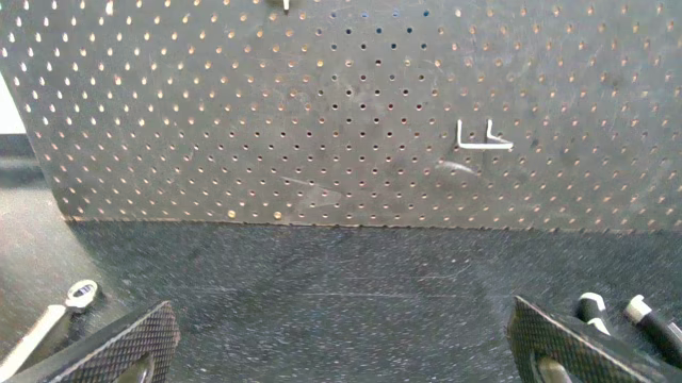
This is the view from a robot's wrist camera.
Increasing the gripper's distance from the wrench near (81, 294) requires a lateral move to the right.
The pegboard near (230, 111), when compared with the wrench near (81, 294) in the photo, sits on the right.
